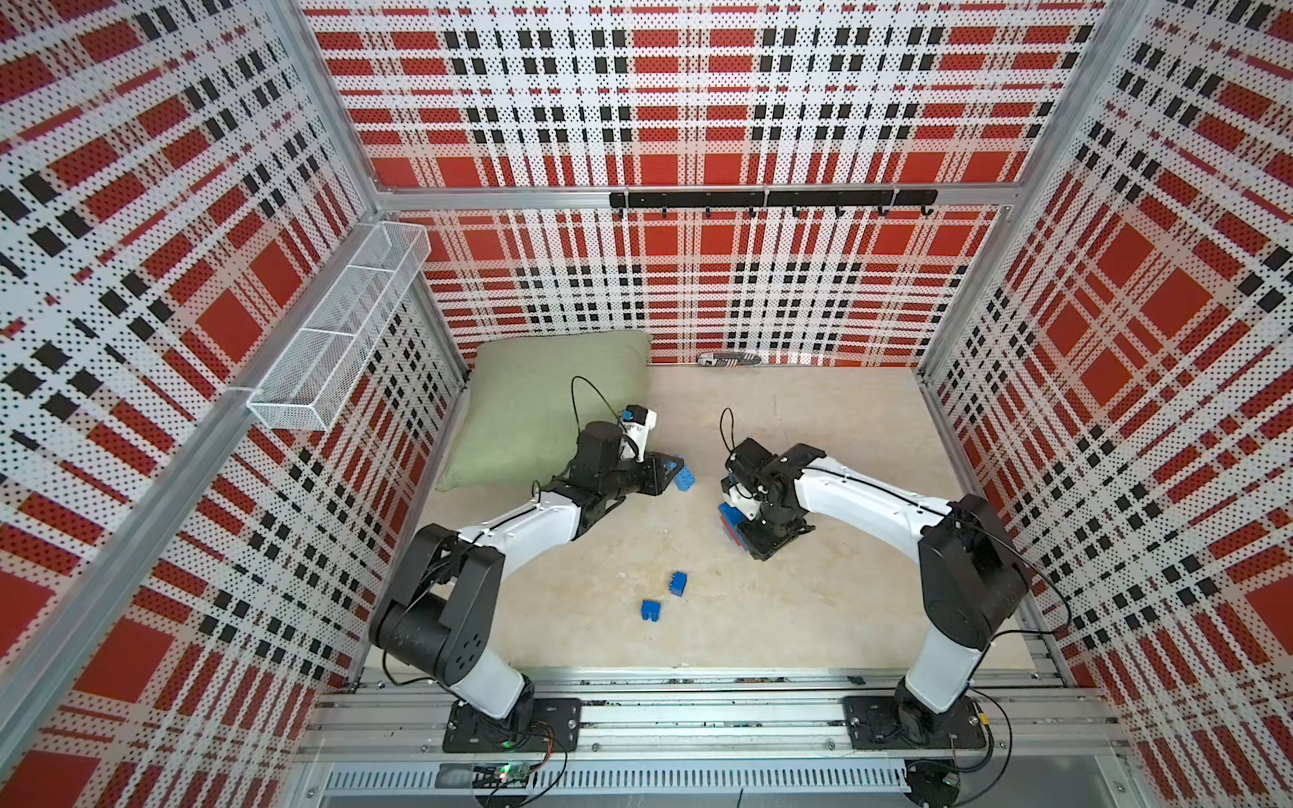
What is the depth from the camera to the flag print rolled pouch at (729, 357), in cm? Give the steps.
Opposite edges: (698, 357), (760, 357)
Physical size ≈ 15.7 cm
Apparent size = 760 - 698 = 62 px
Focal length ≈ 490 px
Depth = focal length * physical size / apparent size = 490 * 15.7 / 62 = 124.1 cm
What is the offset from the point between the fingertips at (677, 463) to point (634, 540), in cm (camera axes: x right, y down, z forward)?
-8.3, 15.3, 5.7
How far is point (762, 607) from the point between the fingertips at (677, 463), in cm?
29.4
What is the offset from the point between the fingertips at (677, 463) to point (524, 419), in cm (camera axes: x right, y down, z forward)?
-30.2, -8.0, 8.4
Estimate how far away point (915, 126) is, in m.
0.844
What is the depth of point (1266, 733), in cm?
56.4
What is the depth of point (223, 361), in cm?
62.5
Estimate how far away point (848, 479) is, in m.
0.591
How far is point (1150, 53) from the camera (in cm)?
69.2
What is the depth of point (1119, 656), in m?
0.745
